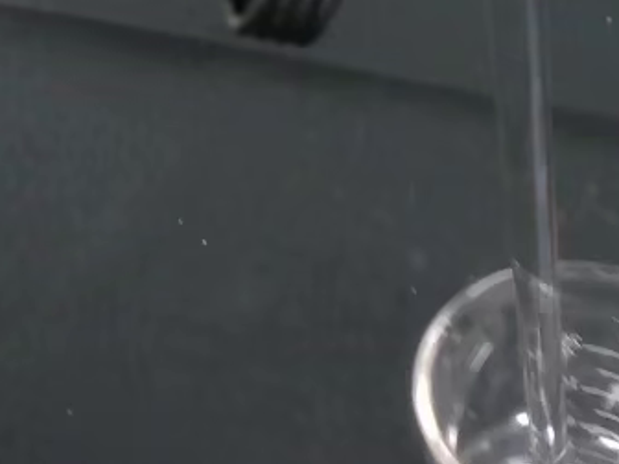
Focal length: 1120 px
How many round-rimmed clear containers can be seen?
Just one

What's the camera depth reading for the rod seen at <538, 231>? A rough figure will do.
385 mm

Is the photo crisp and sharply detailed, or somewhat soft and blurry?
It is somewhat soft and blurry.

Which sits closer to the camera, pixel <594, 131> or pixel <599, 286>, in this frame?
Pixel <599, 286>

Which one's nearer, pixel <144, 140> or pixel <352, 352>?
Pixel <352, 352>

Tell me the distance between the camera and pixel <205, 326>. A rough figure will do.
376 mm

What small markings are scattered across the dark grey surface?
A few tiny pale specks are scattered across it.

